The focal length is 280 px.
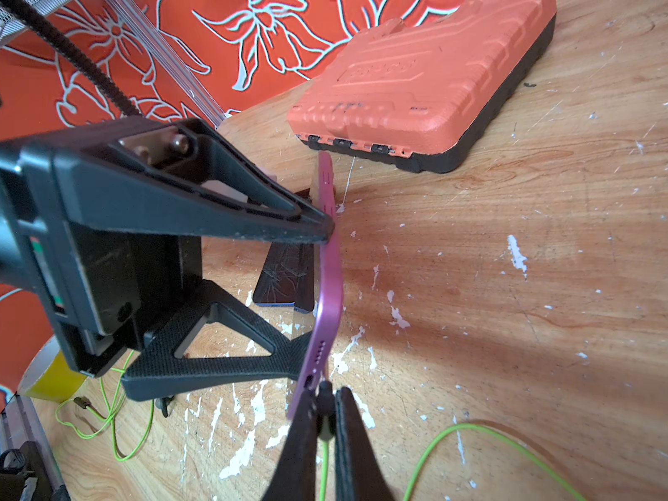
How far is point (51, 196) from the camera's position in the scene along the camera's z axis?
3.28 inches

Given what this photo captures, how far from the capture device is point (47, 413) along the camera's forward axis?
0.410 meters

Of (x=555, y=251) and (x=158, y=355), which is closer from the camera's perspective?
(x=158, y=355)

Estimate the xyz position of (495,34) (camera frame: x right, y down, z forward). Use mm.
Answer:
(140, -175, 243)

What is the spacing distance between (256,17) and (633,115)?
0.638 m

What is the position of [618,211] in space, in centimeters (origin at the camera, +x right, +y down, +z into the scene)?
(17.4, -2.2, 17.5)

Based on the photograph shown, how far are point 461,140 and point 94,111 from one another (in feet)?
2.484

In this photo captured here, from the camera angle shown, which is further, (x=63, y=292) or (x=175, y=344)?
(x=175, y=344)

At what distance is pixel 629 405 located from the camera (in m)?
0.132

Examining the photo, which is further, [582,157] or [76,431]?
[76,431]

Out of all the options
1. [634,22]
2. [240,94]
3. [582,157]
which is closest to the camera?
[582,157]

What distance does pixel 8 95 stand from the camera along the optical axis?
1.625 ft

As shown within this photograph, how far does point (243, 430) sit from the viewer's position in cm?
22.8

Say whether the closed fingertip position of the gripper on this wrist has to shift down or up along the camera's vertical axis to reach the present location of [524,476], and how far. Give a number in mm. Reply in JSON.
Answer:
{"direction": "down", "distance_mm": 51}

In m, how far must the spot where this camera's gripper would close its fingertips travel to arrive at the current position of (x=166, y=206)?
0.080

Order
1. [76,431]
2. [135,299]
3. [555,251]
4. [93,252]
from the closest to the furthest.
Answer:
[93,252], [135,299], [555,251], [76,431]

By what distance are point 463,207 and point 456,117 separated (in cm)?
6.7

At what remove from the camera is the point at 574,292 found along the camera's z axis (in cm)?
16.5

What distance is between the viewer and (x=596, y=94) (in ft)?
0.743

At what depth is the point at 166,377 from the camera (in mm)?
132

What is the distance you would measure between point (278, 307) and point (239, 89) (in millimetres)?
659

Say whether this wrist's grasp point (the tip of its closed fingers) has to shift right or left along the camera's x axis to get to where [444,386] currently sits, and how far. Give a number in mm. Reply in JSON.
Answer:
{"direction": "right", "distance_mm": 68}

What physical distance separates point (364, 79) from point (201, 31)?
54.2 cm

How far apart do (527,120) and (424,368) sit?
218 millimetres

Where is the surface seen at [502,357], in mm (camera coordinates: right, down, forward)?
(97, 58, 166)

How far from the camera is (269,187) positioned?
11.8cm

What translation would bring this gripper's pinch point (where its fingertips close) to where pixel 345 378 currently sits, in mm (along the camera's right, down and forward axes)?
(10, 38, 111)
